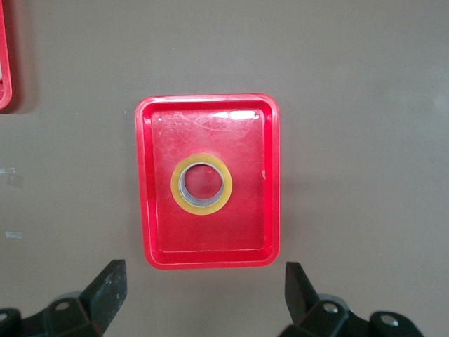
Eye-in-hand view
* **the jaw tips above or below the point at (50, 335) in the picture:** above
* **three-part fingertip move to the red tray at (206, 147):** left: 0.024m / up: 0.059m / forward: 0.382m
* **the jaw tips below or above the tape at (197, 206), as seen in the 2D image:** below
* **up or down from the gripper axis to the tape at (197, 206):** down
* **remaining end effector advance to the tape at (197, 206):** 0.332m
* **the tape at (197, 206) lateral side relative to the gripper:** left
